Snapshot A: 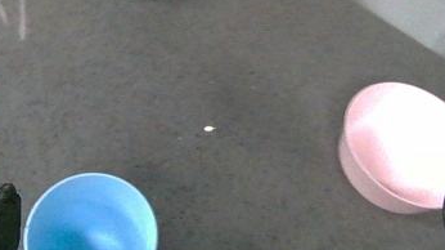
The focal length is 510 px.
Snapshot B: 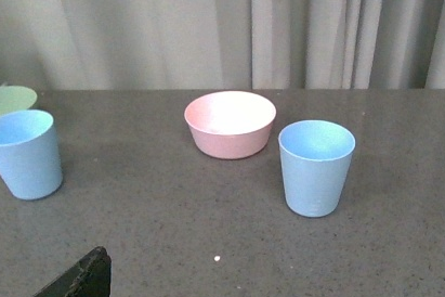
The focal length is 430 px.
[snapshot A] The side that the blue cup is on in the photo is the left.
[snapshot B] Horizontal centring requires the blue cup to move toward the left.
